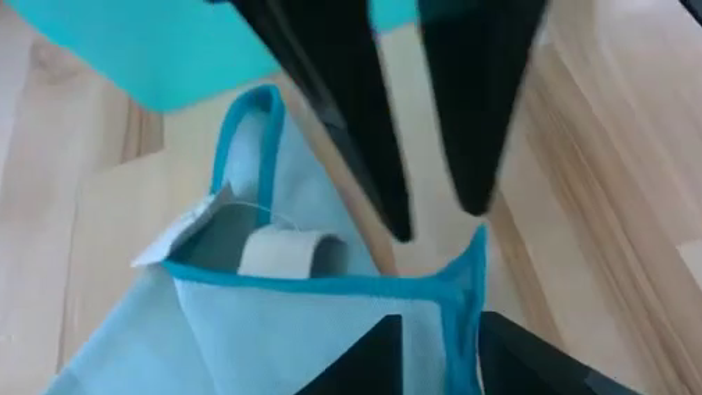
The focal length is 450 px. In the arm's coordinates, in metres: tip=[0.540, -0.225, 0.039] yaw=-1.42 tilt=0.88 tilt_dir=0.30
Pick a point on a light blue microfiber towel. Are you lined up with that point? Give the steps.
Light blue microfiber towel: at (217, 340)
Where the gripper would land if lowered vertically: (448, 365)
Error right in the picture ≈ -0.074 m
Error up in the picture ≈ 0.011 m
Picture right, in the arm's axes = (cos(yaw), sin(yaw)) = (cos(-1.42), sin(-1.42)) = (0.150, -0.989)
Picture up, in the arm's axes = (-sin(yaw), cos(yaw)) = (0.989, 0.150)
Move = error right · picture right + error up · picture up = -0.074 · (0.150, -0.989) + 0.011 · (0.989, 0.150) = (0.000, 0.075) m
Target = tip + move = (0.540, -0.225) + (0.000, 0.075) = (0.540, -0.150) m
Length of the move = √(0.000² + 0.075²) = 0.075 m
Lined up (within 0.02 m)? 0.075 ≥ 0.02, so no
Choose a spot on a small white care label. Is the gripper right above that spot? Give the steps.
Small white care label: at (195, 217)
Where the gripper would land if lowered vertically: (448, 365)
Error right in the picture ≈ -0.090 m
Error up in the picture ≈ 0.058 m
Picture right, in the arm's axes = (cos(yaw), sin(yaw)) = (cos(-1.42), sin(-1.42)) = (0.150, -0.989)
Picture up, in the arm's axes = (-sin(yaw), cos(yaw)) = (0.989, 0.150)
Move = error right · picture right + error up · picture up = -0.090 · (0.150, -0.989) + 0.058 · (0.989, 0.150) = (0.044, 0.098) m
Target = tip + move = (0.540, -0.225) + (0.044, 0.098) = (0.584, -0.127) m
Length of the move = √(0.044² + 0.098²) = 0.107 m
Lined up (within 0.02 m)? 0.107 ≥ 0.02, so no
